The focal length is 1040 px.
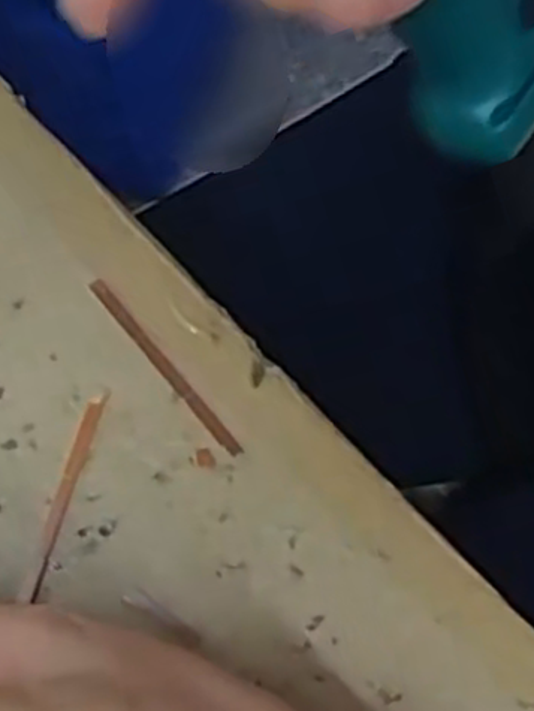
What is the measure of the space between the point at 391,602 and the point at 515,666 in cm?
2.5

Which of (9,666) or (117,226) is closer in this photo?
(9,666)

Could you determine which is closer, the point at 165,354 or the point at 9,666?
the point at 9,666

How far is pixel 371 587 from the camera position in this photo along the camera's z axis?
0.662ft

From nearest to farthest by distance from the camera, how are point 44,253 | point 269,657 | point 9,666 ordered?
point 9,666, point 269,657, point 44,253

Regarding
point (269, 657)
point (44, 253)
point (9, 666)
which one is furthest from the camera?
point (44, 253)

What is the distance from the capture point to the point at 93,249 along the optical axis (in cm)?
22.0

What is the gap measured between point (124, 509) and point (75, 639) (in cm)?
6.2

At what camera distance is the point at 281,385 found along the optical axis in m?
0.21

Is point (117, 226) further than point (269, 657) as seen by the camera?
Yes

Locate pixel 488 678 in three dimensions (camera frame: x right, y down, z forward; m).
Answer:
(0.041, 0.060, 0.198)

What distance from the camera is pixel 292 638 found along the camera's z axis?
0.20 meters

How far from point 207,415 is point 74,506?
1.26 inches

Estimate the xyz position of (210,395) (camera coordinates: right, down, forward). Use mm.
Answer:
(-12, 8, 211)

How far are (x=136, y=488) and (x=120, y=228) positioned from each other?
5.7cm

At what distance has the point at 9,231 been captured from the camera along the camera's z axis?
0.22 meters

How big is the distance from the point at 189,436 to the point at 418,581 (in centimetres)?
5.2

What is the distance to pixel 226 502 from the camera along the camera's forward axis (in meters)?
0.20

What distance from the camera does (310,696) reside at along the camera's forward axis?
195mm

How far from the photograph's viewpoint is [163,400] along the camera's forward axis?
0.691 ft

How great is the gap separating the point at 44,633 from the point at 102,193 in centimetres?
11.0

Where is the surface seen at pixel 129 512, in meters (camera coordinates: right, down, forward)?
(-0.027, 0.031, 0.204)

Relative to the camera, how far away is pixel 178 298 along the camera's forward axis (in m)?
0.22
